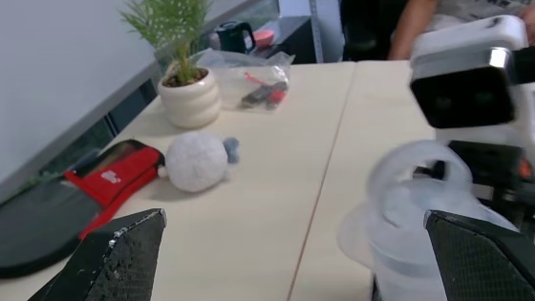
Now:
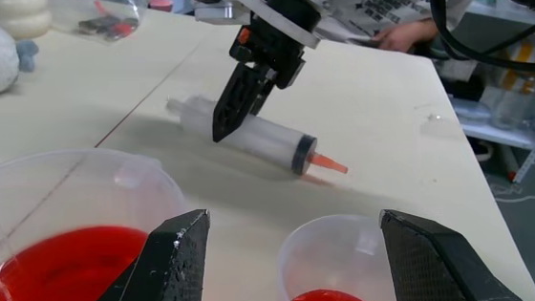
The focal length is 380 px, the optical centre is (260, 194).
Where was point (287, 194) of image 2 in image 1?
hidden
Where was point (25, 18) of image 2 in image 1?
[206, 110]
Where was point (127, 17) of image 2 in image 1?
[277, 82]
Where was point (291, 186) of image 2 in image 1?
hidden
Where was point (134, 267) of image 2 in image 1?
on the gripper
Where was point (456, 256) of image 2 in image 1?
on the gripper
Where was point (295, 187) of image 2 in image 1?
hidden
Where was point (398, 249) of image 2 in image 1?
on the gripper
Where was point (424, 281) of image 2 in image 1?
on the gripper
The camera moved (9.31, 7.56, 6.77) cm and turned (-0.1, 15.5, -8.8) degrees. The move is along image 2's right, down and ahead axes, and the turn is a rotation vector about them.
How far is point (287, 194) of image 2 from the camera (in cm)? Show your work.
Same point in image 1: hidden, so can't triangulate
Depth by eye ~ 34.4 cm
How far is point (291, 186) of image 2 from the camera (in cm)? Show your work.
Same point in image 1: hidden, so can't triangulate
Depth by eye ~ 35.2 cm
